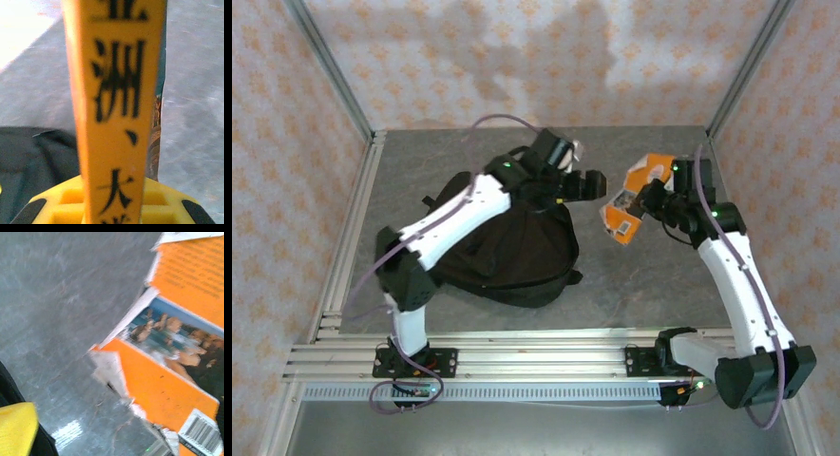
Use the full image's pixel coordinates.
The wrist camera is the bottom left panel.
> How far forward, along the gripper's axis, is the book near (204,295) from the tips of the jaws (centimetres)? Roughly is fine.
10
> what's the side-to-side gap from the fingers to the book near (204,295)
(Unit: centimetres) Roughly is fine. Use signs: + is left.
-7
